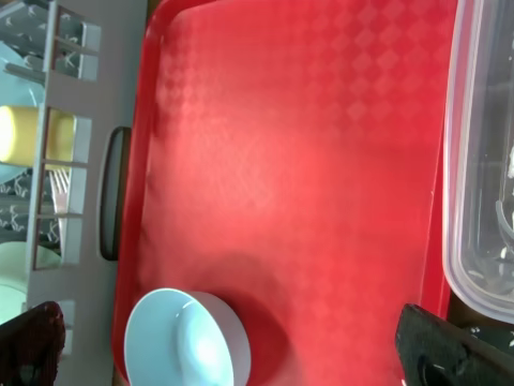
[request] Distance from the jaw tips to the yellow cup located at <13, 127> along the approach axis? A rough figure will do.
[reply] Looks like 250 millimeters.
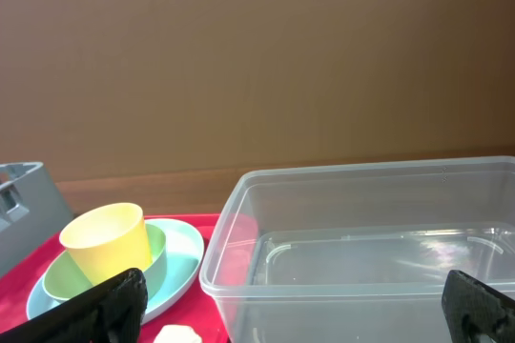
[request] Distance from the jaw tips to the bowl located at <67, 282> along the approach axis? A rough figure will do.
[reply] Looks like 162 millimeters.
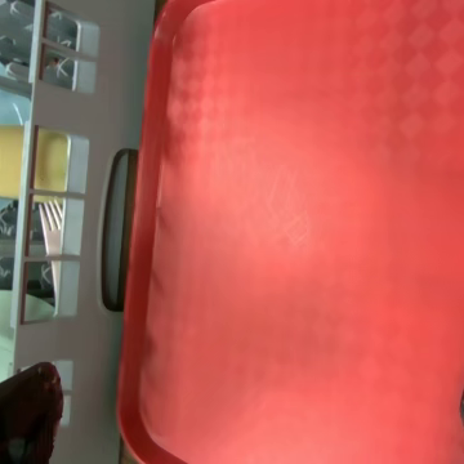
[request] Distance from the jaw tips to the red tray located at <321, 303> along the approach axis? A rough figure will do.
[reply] Looks like 161 millimeters.
